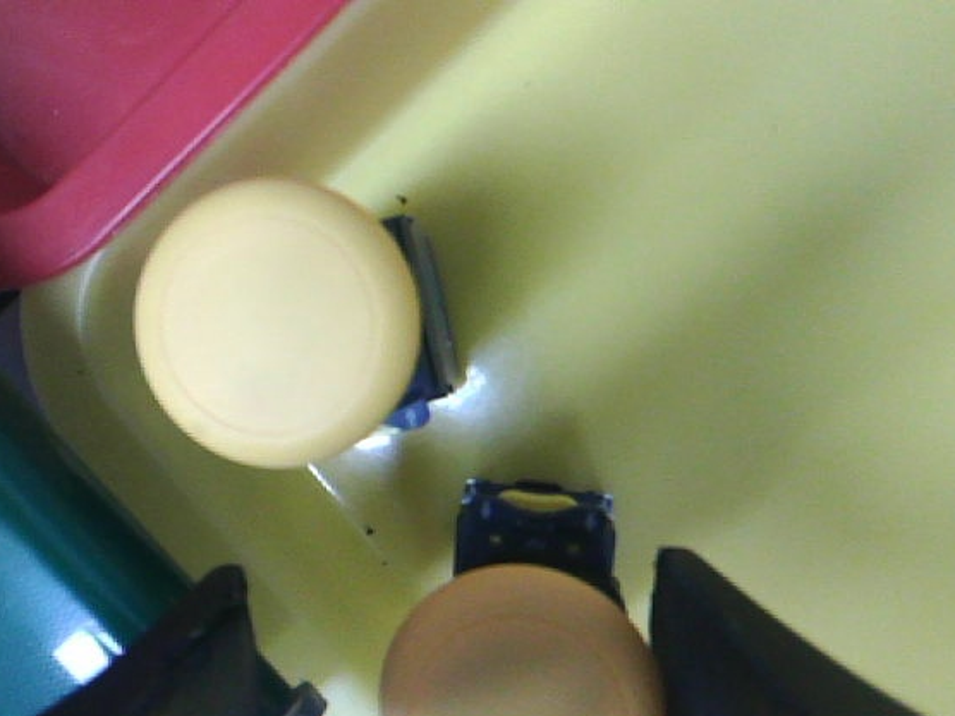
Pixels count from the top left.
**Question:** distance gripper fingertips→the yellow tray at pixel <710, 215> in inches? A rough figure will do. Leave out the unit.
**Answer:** 4

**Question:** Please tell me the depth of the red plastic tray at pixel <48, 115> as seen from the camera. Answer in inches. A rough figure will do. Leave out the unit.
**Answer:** 8

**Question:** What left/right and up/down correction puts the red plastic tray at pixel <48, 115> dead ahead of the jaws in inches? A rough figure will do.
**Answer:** 4 left and 2 up

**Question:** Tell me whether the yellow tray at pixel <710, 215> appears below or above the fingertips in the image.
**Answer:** above

